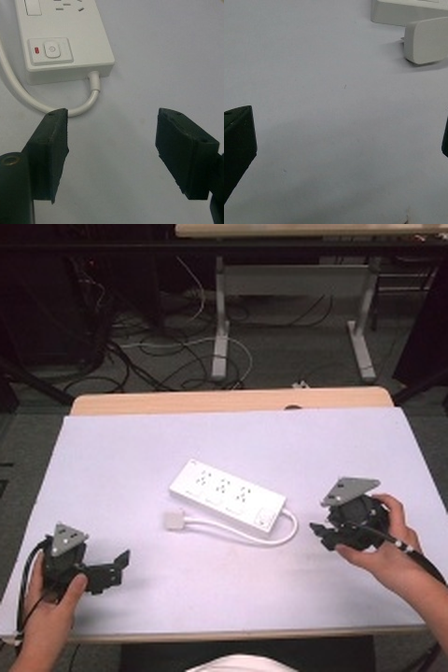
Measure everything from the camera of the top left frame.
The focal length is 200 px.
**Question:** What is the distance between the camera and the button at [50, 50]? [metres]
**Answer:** around 0.181 metres

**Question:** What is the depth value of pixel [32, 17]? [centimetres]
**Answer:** around 19.0 centimetres

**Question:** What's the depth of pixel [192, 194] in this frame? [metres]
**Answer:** around 0.076 metres

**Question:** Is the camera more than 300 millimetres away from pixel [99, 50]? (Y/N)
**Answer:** N

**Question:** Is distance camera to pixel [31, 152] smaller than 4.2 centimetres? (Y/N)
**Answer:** N

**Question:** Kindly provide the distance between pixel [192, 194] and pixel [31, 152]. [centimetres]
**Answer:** around 6.0 centimetres

